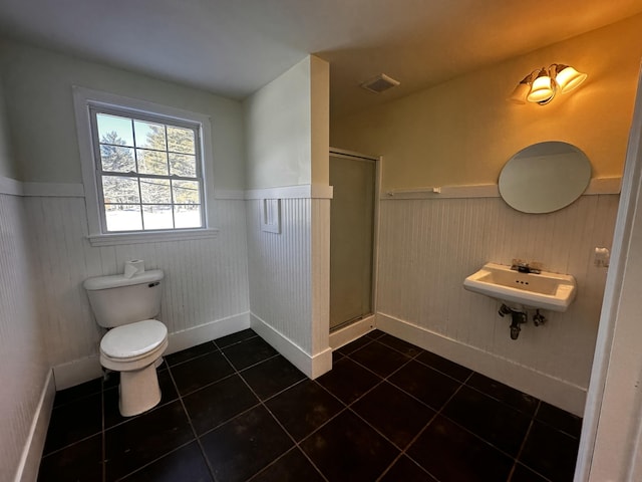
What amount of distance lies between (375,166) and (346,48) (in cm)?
112

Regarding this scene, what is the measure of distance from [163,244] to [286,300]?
1.13 m

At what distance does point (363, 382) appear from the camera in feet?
6.40

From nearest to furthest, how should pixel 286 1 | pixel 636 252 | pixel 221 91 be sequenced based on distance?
pixel 636 252 < pixel 286 1 < pixel 221 91

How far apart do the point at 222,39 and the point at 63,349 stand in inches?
92.3

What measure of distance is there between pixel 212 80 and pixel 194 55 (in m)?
0.36

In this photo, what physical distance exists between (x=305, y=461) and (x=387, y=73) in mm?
2510

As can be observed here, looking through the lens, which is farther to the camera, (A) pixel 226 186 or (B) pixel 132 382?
(A) pixel 226 186

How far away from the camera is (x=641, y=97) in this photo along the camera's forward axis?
1.69ft

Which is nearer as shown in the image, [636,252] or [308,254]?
[636,252]

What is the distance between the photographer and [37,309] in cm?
171

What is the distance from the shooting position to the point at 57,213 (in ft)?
5.76

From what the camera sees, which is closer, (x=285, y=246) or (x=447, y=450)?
(x=447, y=450)

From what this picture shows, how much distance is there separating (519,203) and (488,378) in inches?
51.6

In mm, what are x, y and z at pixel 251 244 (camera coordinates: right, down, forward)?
(-694, 35, 2609)

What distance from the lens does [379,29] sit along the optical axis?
57.9 inches

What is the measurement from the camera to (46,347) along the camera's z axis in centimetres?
179

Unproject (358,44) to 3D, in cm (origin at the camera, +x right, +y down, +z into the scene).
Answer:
(23, -120, 161)

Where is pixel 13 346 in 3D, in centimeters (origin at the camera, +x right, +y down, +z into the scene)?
(-147, 51, 125)

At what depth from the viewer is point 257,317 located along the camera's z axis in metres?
2.63

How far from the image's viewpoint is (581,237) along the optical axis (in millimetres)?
1565

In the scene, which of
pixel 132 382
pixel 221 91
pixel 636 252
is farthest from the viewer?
pixel 221 91

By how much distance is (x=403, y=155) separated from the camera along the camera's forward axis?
238cm
